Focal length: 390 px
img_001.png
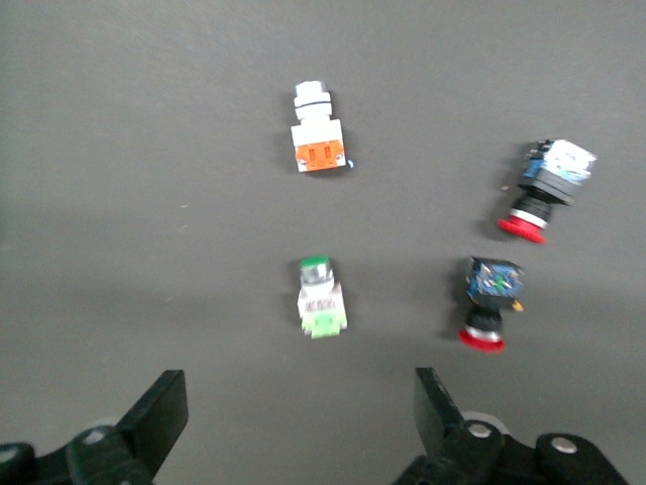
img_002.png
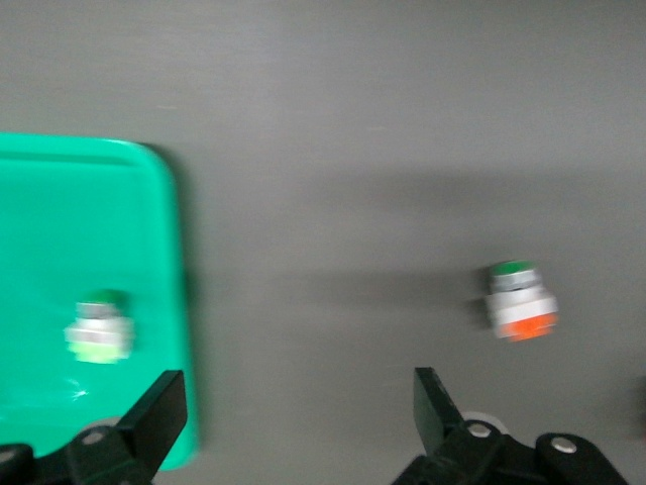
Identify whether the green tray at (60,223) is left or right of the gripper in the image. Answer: Left.
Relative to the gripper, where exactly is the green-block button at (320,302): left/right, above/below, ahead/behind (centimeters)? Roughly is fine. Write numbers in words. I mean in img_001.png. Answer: Right: one centimetre, up: zero centimetres, forward: sixteen centimetres.
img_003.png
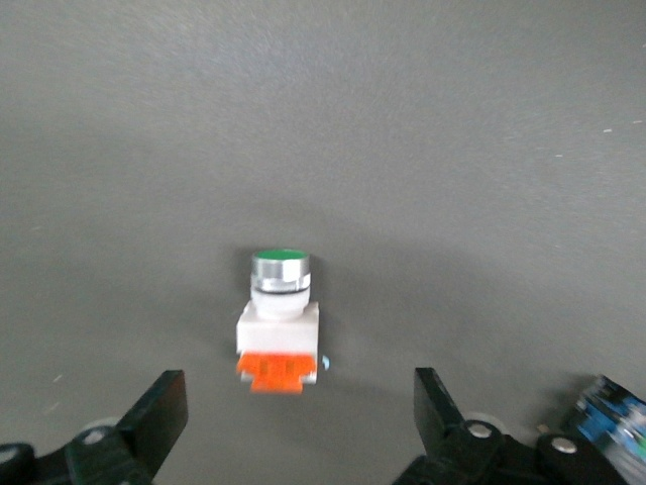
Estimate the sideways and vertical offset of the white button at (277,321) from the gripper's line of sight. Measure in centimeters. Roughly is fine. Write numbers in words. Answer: Left: one centimetre, up: three centimetres.
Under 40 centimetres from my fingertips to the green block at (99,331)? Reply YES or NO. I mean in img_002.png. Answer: YES.
